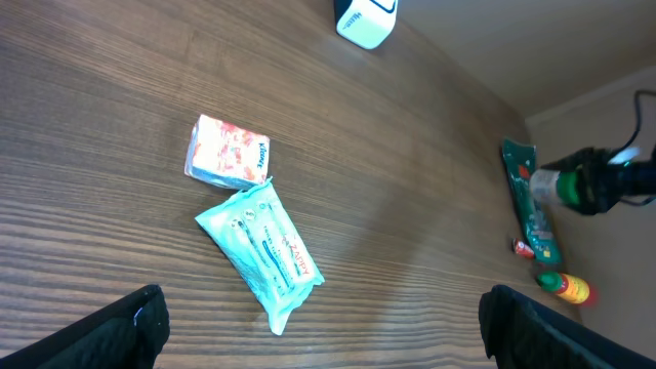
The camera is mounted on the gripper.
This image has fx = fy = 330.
What's the distance from my viewpoint to pixel (447, 100)? (in cm) Roughly is fine. Leave out the unit.
Answer:
70
What's the distance from my viewpoint to the yellow bottle at pixel (564, 287)? (in cm) Roughly is fine. Leave out the unit.
Answer:
66
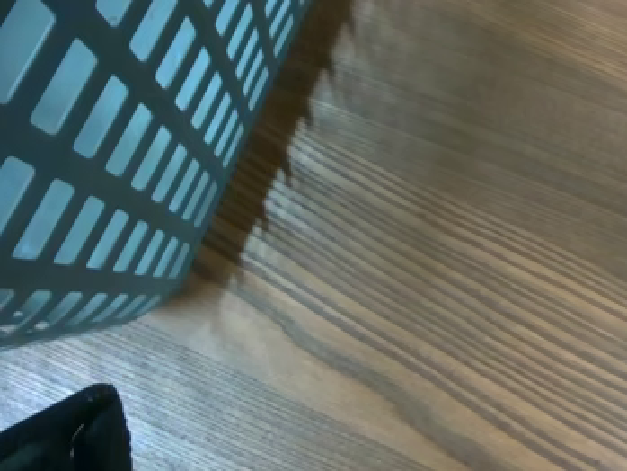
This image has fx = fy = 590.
What's the distance from my viewpoint to the counter at pixel (518, 247)? (in cm) Roughly is fine. Leave out the unit.
Answer:
35
What's the distance from my viewpoint to pixel (24, 243)? (in cm) Roughly is fine. Leave out the unit.
Answer:
19
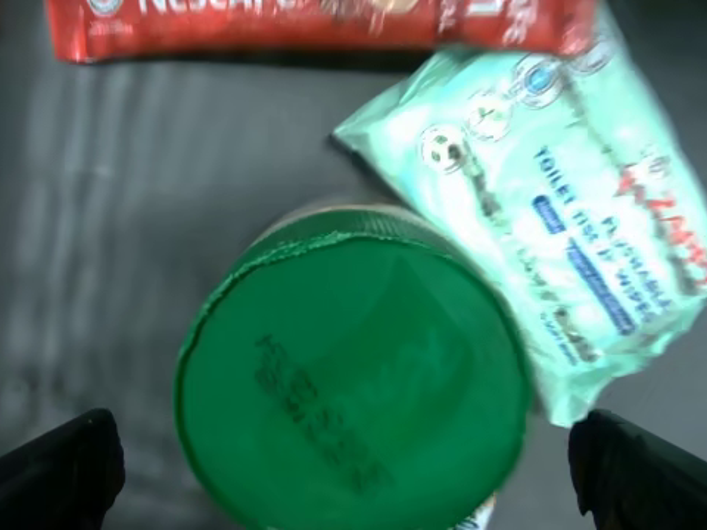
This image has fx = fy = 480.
What's the distance from my viewpoint to the pale-green plastic packet at pixel (573, 208)? (in cm) Roughly is fine. Leave out the unit.
Answer:
14
What's the distance from my viewpoint to the green plastic lid at pixel (352, 384)? (in cm) Roughly is fine. Leave out the unit.
Answer:
8
